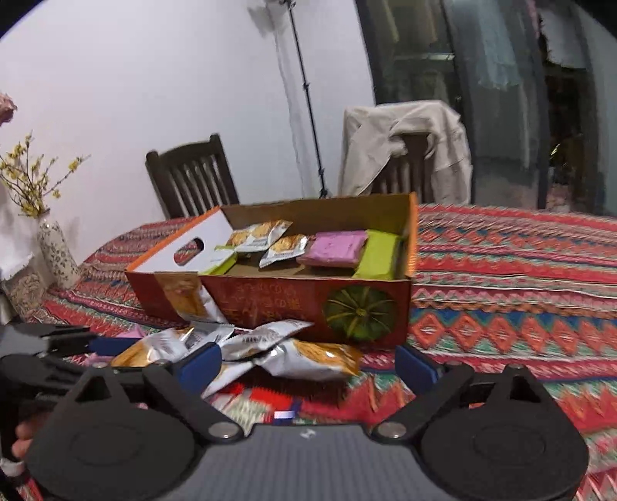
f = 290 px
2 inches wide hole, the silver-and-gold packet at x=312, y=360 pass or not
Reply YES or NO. YES.
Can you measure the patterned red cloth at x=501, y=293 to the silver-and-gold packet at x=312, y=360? Around 8.4 inches.
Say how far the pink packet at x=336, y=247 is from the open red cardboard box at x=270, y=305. Around 5.8 inches.
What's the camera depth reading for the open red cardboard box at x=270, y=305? Around 9.5 inches.
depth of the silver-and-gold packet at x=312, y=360 Around 7.4 inches.
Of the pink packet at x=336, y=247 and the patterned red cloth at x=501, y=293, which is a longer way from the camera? The pink packet.
